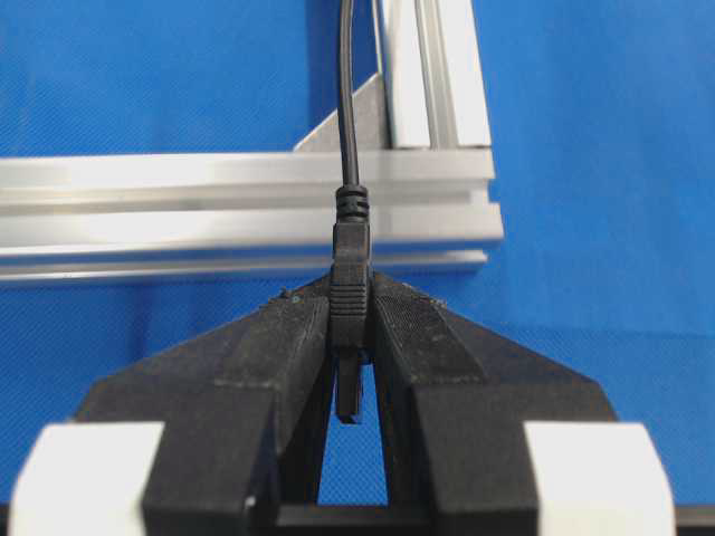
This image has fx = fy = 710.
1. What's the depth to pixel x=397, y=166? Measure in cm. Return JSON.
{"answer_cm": 21.1}
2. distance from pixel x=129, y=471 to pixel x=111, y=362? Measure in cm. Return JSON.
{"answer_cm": 15.3}
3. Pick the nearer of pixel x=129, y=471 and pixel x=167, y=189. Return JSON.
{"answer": "pixel x=129, y=471"}
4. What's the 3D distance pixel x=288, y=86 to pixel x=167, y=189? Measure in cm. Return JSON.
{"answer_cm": 7.0}
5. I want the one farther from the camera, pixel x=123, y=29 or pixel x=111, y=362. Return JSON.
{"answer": "pixel x=123, y=29"}
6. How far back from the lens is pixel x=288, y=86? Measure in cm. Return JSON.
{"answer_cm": 25.0}
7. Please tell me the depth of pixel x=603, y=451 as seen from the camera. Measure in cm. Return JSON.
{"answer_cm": 6.5}
